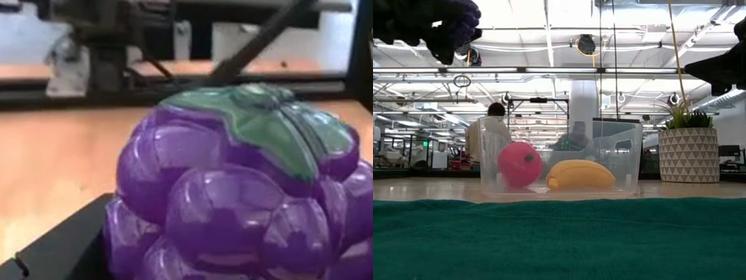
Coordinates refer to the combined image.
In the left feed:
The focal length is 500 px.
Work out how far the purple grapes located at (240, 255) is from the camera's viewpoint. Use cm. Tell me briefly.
Around 7.3 cm.
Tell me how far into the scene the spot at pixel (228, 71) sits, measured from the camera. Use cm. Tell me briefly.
I'd say 67.3 cm.
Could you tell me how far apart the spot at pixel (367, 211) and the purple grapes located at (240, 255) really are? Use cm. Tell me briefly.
It's about 2.5 cm.
